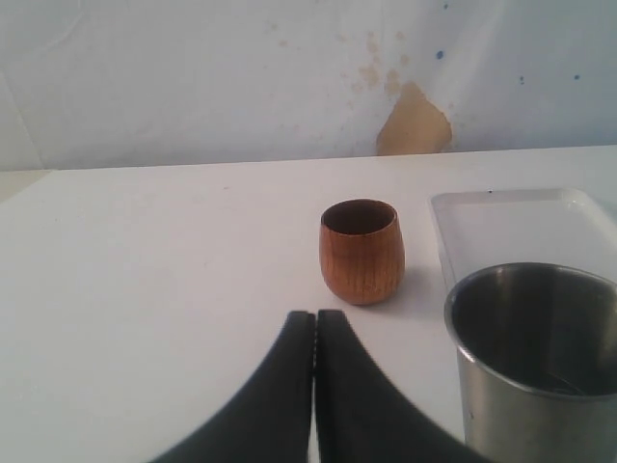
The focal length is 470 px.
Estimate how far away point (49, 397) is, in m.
0.363
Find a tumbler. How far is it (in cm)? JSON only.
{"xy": [540, 357], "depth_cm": 28.1}
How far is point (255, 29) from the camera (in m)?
0.694
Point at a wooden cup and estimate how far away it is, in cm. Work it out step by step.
Pixel: (361, 250)
Endpoints: (362, 199), (362, 305)
Size in the image = 305 - 199 = 106 px
Real size ≈ 9.4 cm
Depth = focal length × real size / size in the image = 470 × 9.4 / 106 = 41.7 cm
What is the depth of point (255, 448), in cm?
6.2
